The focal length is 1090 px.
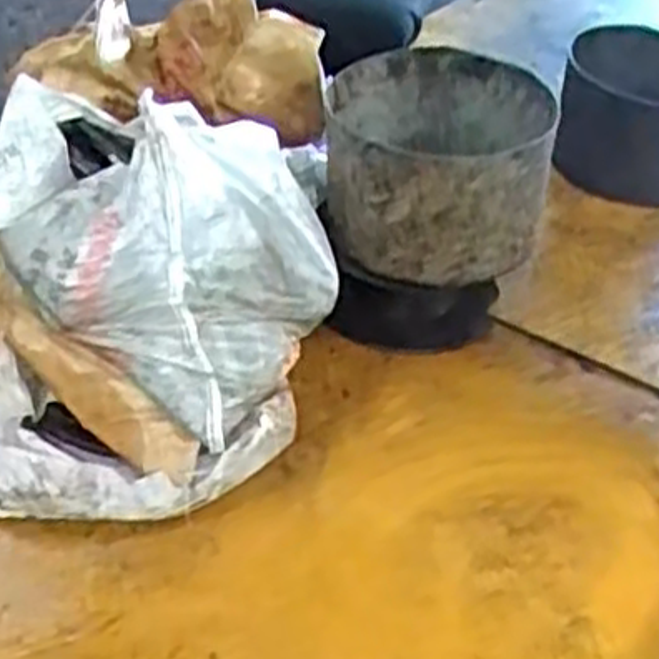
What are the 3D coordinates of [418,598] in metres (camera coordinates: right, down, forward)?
(0.087, 0.263, 1.082)

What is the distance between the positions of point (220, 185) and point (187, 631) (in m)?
0.48

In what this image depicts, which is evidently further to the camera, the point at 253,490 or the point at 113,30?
the point at 113,30

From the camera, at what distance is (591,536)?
115.8 cm

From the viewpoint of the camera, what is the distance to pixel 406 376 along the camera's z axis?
1347 millimetres

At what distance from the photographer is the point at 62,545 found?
1.11 m

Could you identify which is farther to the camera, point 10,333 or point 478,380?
point 478,380

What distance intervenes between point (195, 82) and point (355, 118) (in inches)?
8.22

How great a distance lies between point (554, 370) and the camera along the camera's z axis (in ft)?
4.42

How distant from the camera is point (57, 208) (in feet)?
3.92

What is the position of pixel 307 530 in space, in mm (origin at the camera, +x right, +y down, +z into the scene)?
(-24, 210, 1152)

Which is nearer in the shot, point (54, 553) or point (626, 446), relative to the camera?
point (54, 553)

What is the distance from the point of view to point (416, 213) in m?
1.24

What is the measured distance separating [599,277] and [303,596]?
0.66 metres

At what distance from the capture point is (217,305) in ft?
3.99

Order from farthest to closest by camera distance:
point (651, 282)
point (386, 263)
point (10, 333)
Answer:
point (651, 282) → point (386, 263) → point (10, 333)

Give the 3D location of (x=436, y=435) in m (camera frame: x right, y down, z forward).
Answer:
(0.124, 0.122, 1.270)

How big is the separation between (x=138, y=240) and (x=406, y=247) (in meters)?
0.32

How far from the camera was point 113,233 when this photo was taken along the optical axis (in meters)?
1.18

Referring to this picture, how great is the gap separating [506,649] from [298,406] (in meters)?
0.38

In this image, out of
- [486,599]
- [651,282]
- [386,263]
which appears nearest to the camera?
[486,599]

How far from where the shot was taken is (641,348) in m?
1.38

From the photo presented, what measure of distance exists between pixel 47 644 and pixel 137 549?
13.2 cm
